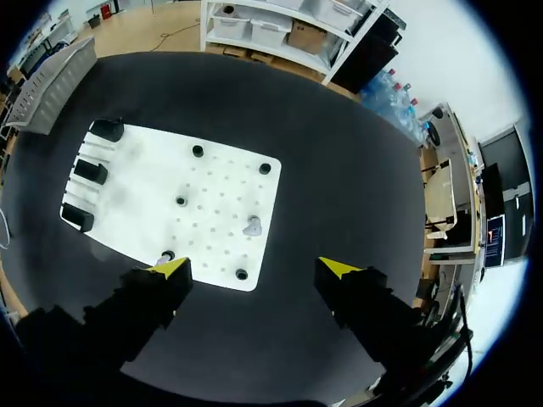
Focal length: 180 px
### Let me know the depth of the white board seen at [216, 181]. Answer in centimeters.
19.4 centimeters.

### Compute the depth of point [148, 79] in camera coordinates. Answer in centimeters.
20.4 centimeters.

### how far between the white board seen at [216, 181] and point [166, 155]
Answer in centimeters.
7.0 centimeters.

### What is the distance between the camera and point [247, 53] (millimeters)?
1207 millimeters.

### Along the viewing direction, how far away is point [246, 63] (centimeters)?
24.8 centimeters.

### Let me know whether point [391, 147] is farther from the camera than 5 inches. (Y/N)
Y.

